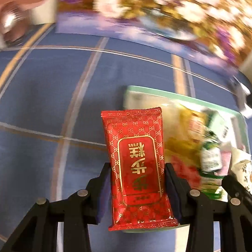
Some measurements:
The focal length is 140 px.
Prompt: So how far away from us is the red packet seen at (137, 156) in this picture in cm? Round it. Tell me briefly.
Response: Close to 12cm.

Prompt: the white packet seen at (242, 165) or the shallow tray seen at (160, 93) nearer to camera
Tell me briefly.
Response: Looks like the white packet.

Prompt: For this image, determine the depth of the spot at pixel (123, 64). Measure in cm. Round it. Answer in a sentence.
Response: I'd say 30cm.

